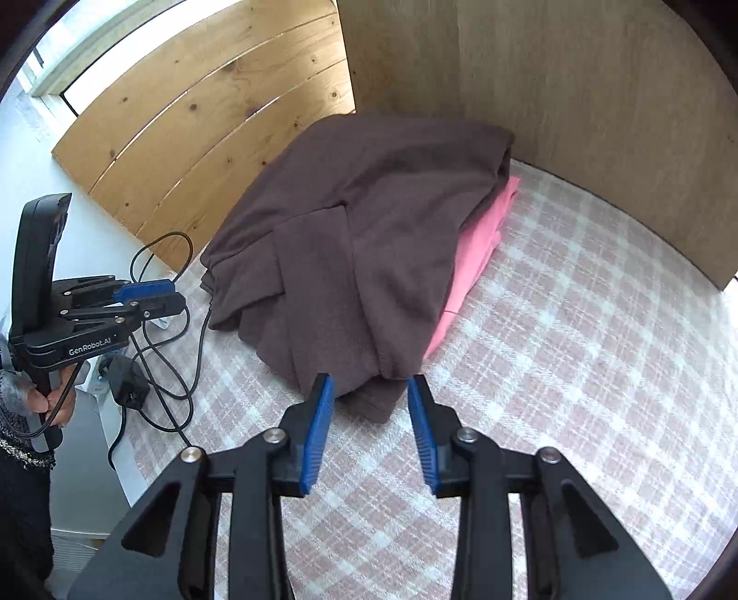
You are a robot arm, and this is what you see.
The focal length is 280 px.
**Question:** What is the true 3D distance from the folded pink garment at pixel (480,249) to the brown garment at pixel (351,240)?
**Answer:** Somewhere around 10.2cm.

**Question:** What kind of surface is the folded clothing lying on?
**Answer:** A checked cloth surface

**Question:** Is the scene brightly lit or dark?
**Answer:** Brightly lit

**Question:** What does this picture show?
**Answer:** A gripper with blue-padded jaws faces a dark brown garment folded on top of a pink one on a checked surface, with a second hand-held gripper and black cables at the left.

